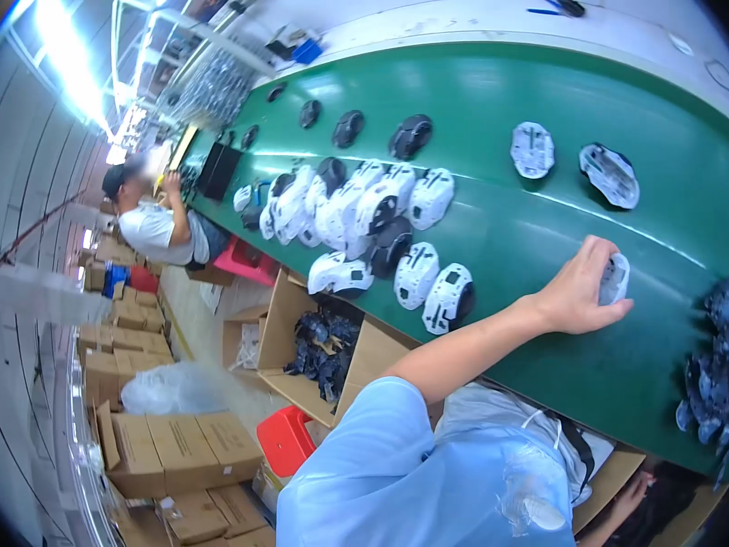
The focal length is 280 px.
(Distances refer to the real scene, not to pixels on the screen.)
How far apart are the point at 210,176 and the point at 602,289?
1.222 metres

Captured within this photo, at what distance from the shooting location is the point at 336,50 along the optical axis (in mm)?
774

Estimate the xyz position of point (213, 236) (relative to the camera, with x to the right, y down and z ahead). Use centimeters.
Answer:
(-79.9, -19.3, 132.5)

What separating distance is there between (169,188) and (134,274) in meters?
3.192

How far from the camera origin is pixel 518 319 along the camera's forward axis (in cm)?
30.0

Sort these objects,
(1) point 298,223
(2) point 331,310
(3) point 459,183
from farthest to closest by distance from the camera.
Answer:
(2) point 331,310 → (1) point 298,223 → (3) point 459,183

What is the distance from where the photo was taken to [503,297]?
1.330ft

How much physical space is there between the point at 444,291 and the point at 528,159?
0.270 meters

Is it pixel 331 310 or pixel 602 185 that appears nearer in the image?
pixel 602 185

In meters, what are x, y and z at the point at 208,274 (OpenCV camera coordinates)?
(-1.221, 0.006, 1.952)

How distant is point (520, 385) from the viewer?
36.9 cm

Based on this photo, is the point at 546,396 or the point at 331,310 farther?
the point at 331,310

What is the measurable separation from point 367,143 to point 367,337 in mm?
1157

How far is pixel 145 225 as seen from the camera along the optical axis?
99.1cm

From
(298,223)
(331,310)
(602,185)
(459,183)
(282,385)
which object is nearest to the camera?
(602,185)

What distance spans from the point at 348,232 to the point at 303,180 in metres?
0.216

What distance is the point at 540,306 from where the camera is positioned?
0.285 metres

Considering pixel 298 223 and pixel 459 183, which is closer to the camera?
pixel 459 183

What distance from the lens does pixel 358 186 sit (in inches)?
21.28

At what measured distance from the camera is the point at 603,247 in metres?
0.244

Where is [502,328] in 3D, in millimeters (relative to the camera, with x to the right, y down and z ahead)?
(167, 66, 306)

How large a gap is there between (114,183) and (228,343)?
1286mm

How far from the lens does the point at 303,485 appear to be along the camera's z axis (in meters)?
0.176
